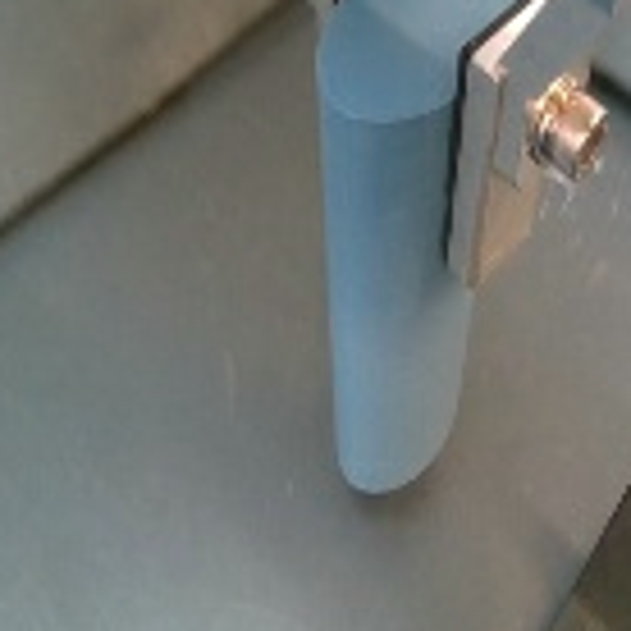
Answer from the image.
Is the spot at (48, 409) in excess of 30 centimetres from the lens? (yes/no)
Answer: No.
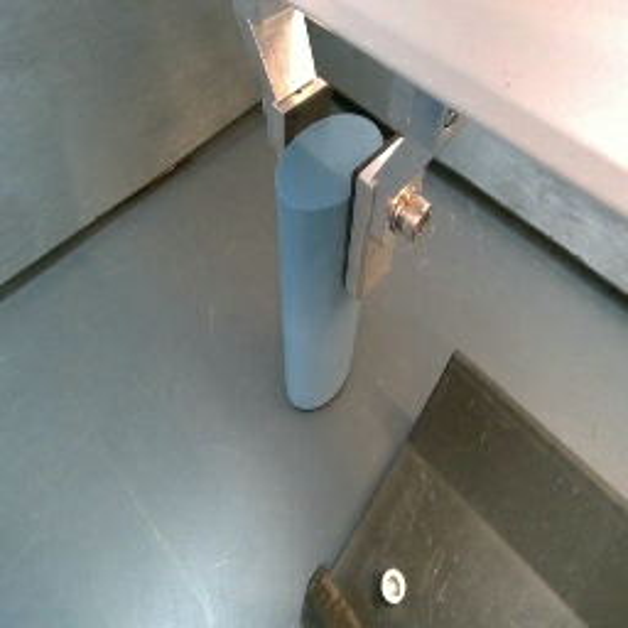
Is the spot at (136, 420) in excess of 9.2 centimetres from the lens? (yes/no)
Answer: Yes.
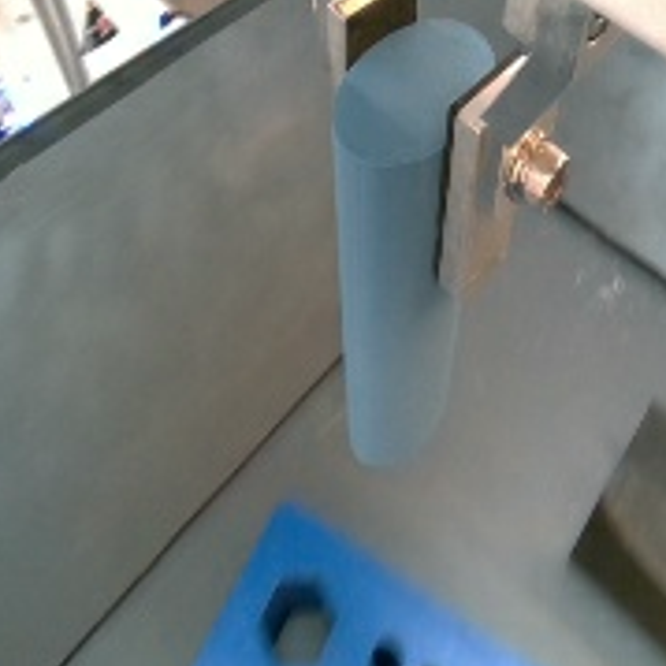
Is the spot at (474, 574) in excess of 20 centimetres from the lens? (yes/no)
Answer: Yes.
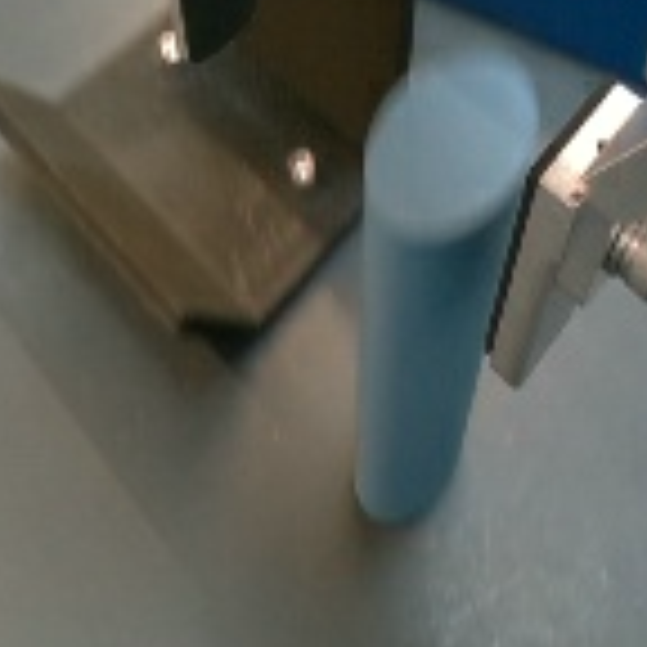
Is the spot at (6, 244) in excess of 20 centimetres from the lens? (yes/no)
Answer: Yes.
